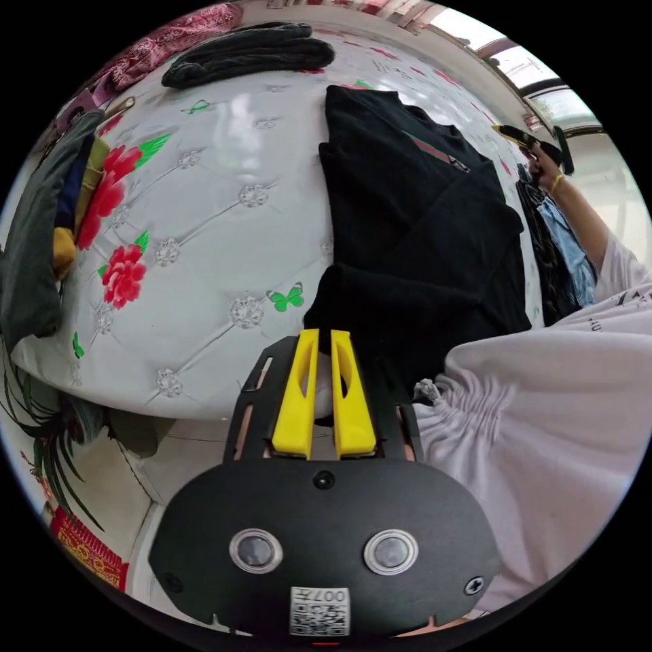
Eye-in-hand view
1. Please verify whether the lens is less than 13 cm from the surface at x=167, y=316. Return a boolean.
False
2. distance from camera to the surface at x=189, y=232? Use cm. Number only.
24.7
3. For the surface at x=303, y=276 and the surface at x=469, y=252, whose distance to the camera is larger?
surface at x=469, y=252
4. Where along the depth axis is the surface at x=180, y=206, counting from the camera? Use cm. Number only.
23.5
